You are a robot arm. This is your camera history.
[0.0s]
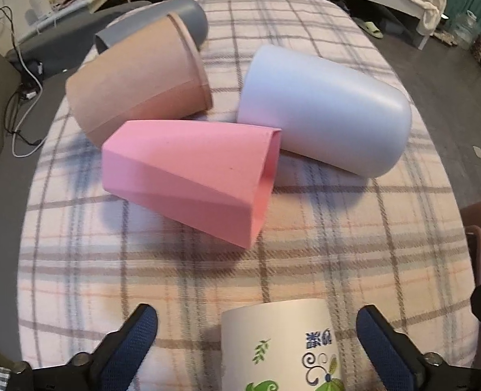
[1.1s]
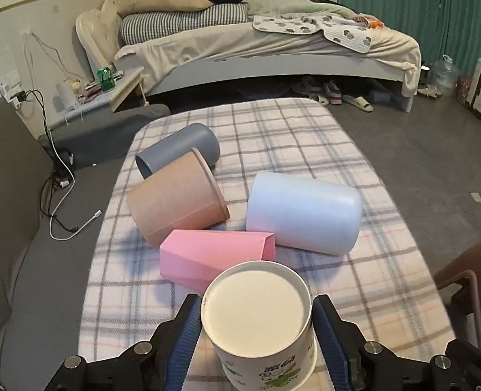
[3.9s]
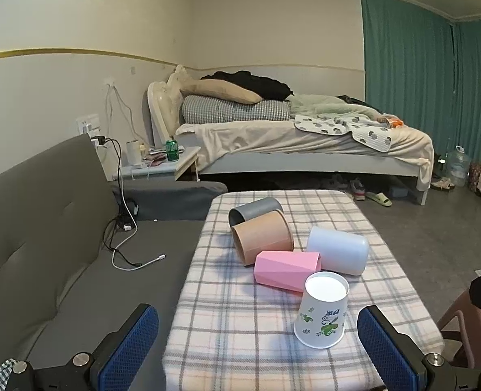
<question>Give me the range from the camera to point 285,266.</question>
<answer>348 mm</answer>
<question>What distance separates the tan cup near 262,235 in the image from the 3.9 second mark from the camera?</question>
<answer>410 mm</answer>
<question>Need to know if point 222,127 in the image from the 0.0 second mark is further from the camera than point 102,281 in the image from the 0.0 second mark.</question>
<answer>no</answer>
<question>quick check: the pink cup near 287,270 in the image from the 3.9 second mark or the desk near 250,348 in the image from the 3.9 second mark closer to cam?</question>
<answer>the desk</answer>
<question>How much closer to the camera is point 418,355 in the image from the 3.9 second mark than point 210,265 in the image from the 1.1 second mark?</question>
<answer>135 mm</answer>
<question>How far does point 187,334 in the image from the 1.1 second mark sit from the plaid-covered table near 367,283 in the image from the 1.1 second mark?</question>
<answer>199 mm</answer>
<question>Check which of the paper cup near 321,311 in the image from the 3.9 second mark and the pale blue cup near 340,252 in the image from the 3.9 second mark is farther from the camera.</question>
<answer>the pale blue cup</answer>
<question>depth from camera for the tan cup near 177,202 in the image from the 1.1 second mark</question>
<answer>234 mm</answer>
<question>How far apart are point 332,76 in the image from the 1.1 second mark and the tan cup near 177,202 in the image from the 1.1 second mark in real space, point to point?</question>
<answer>1863 mm</answer>
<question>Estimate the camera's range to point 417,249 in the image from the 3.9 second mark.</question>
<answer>1189 mm</answer>
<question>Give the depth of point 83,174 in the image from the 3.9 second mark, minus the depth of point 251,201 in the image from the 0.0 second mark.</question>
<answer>758 mm</answer>
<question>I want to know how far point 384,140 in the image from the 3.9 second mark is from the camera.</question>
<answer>1550 mm</answer>
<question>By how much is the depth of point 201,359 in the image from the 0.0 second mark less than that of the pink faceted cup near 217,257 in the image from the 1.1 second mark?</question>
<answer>68 mm</answer>
